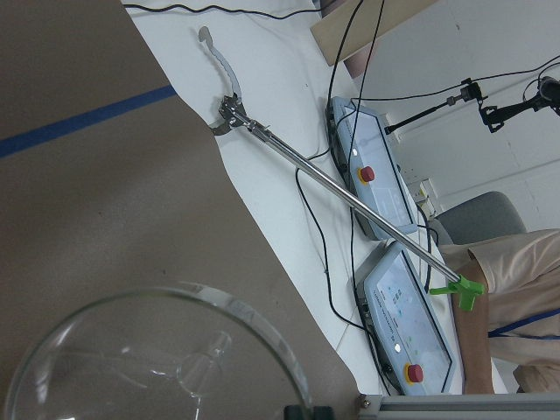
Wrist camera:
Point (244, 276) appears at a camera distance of 351 millimeters.
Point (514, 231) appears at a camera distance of 1452 millimeters.
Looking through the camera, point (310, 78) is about 786 millimeters away.
